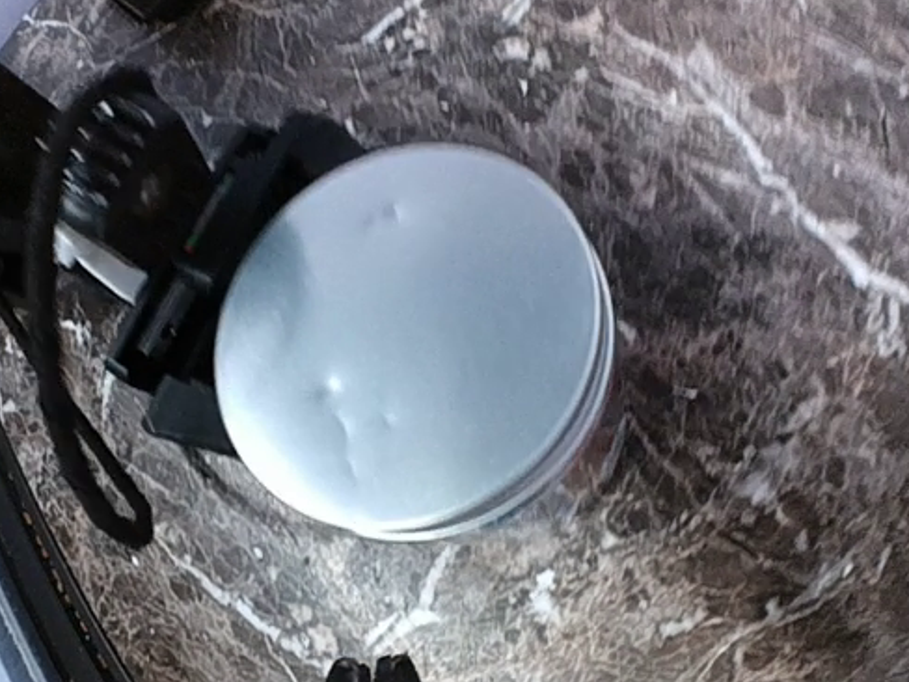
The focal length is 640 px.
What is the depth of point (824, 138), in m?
0.187
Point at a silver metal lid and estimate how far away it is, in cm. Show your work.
Position in the image: (416, 334)
Edges: (253, 474), (569, 212)
Span in the image = sqrt((569 - 253)^2 + (474 - 212)^2) = 410 px
Physical span ≈ 8.1 cm
Distance from the camera = focal length * physical span / span in the image = 640 * 8.1 / 410 = 12.6 cm
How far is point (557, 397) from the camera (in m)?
0.105
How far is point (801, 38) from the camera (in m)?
0.197
